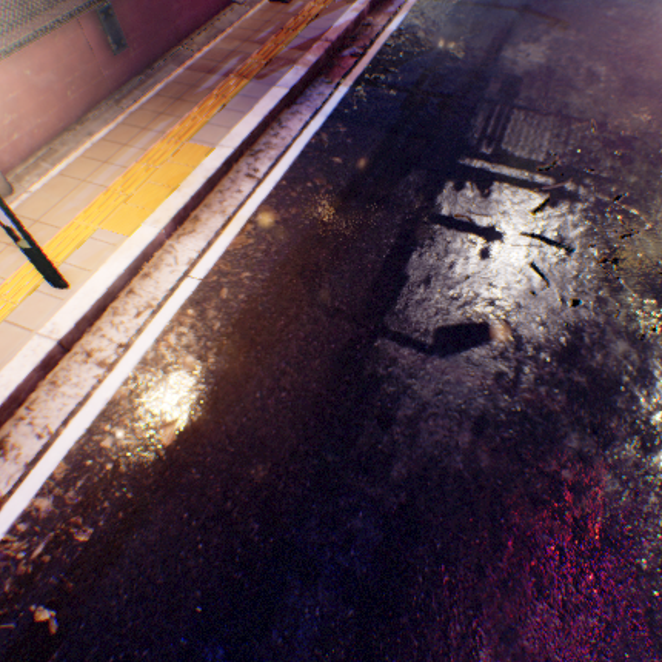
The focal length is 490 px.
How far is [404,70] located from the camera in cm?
663

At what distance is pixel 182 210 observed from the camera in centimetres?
505

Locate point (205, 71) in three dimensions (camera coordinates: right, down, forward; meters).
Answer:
(-1.74, -3.64, 6.59)

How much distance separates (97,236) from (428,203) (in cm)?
333

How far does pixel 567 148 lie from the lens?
17.6 ft

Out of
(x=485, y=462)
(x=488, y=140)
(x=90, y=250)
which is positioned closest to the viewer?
(x=485, y=462)

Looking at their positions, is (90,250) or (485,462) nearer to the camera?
(485,462)

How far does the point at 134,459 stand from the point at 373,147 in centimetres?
411

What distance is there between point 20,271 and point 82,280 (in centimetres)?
62

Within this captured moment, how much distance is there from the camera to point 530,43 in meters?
6.80

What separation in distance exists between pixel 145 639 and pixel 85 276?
291cm

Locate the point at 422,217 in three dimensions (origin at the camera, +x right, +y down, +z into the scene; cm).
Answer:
(96, -120, 494)

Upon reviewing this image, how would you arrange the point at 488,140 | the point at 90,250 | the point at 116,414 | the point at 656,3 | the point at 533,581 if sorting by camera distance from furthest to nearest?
the point at 656,3
the point at 488,140
the point at 90,250
the point at 116,414
the point at 533,581

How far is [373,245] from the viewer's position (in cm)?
479

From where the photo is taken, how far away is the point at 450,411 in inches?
149

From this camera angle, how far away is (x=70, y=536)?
3.60 metres

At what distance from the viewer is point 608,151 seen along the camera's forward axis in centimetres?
528

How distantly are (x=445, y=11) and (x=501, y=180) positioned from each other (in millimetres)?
4492

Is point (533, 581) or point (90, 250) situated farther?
point (90, 250)

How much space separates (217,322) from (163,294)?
641 mm

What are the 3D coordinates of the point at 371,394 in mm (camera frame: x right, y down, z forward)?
(333, 469, 3928)

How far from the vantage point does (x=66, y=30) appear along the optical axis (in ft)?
17.9

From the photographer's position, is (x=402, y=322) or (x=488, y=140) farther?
(x=488, y=140)
